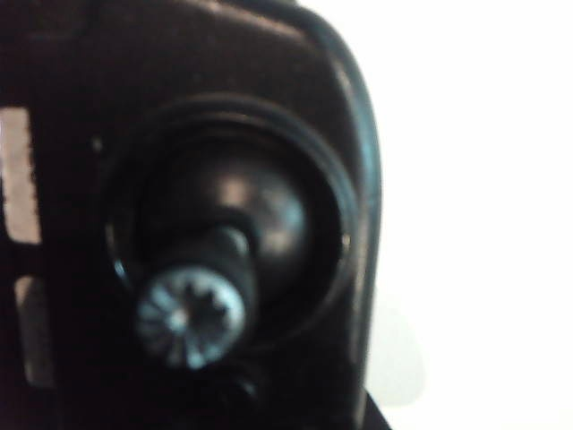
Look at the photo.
Operator: Compare the depth of the spot at pixel (371,370) and the spot at pixel (512,94); which is closer to the camera? Answer in a sentence.
Robot: In the depth comparison of the spot at pixel (371,370) and the spot at pixel (512,94), the closer one is the spot at pixel (512,94).
Operator: Which is closest to the camera between the spot at pixel (543,174) and the spot at pixel (97,280)? Answer in a sentence.
Robot: Comparing the spot at pixel (543,174) and the spot at pixel (97,280), the smaller distance from the camera belongs to the spot at pixel (97,280).
Operator: distance camera the spot at pixel (57,198)
In cm, please. Answer in a sentence.
Robot: Seen from the camera, the spot at pixel (57,198) lies at a depth of 6.0cm.
Operator: Find the distance between the spot at pixel (88,13) and the camera. In cm, please. Answer in a sentence.
Robot: Measured from the camera, the spot at pixel (88,13) is 5.4cm away.
Operator: What's the distance from my viewpoint to the spot at pixel (249,76) (cm)? Answer in a sentence.
Robot: Along the camera's viewing axis, the spot at pixel (249,76) is 5.4cm out.
Operator: How far are the spot at pixel (543,174) and the spot at pixel (371,370) from each other (cm)? Answer in a sentence.
Robot: The real-world distance between the spot at pixel (543,174) and the spot at pixel (371,370) is approximately 6.3cm.
Operator: How far apart, point to point, are the spot at pixel (512,94) and the spot at pixel (88,13) (cm)? Answer in a sentence.
Robot: A straight line from the spot at pixel (512,94) to the spot at pixel (88,13) would be 7.7cm long.
